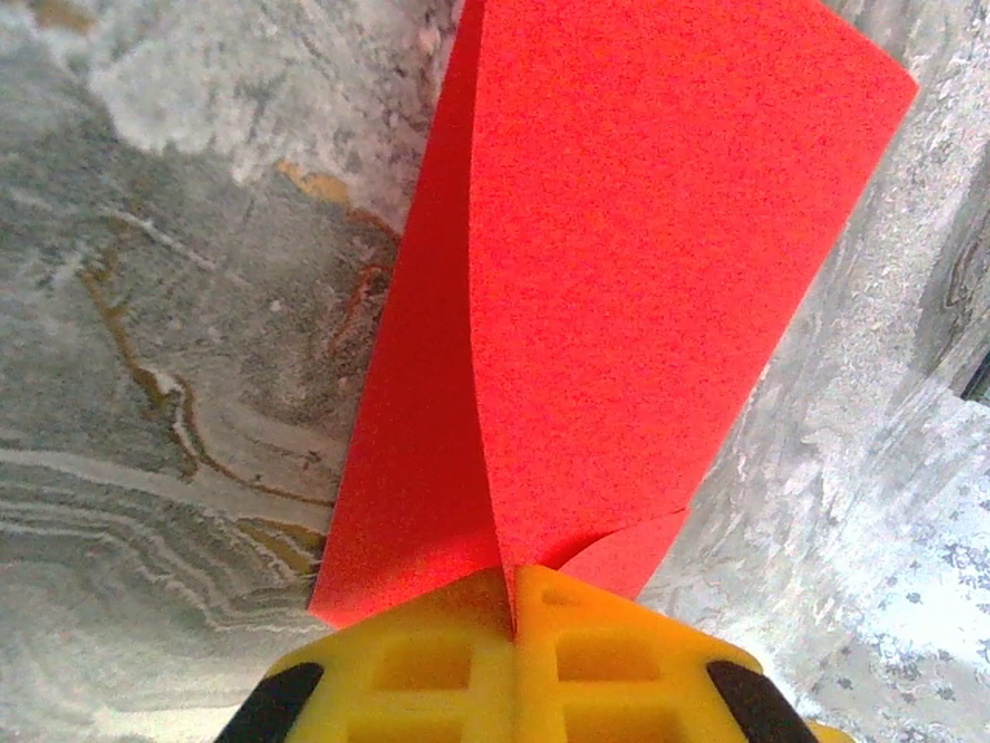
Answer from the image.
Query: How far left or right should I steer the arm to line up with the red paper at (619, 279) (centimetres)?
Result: Should be 1.6cm to the right.
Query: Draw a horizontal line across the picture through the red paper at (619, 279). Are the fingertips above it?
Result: No.
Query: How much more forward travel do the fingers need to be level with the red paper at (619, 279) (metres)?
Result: The red paper at (619, 279) is 0.019m ahead.
